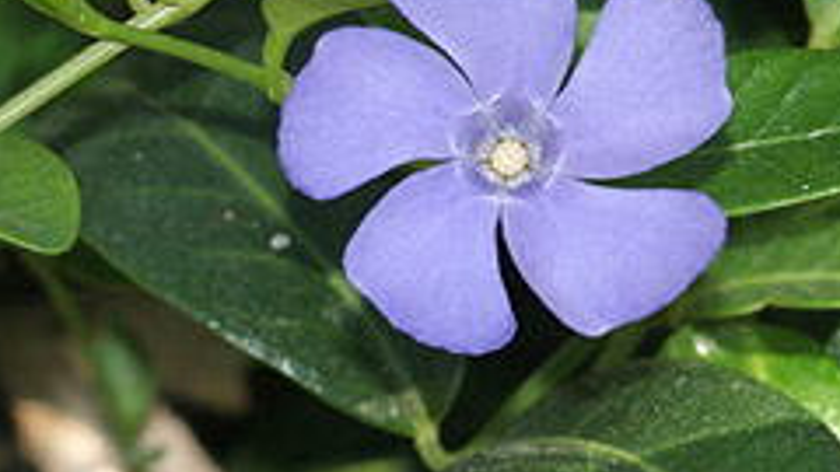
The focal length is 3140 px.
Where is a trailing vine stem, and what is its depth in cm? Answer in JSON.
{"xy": [8, 113], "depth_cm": 20.4}
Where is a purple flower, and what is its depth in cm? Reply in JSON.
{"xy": [512, 138], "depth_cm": 20.2}
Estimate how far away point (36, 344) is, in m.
0.287
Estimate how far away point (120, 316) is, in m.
0.272
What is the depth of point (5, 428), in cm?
29.2
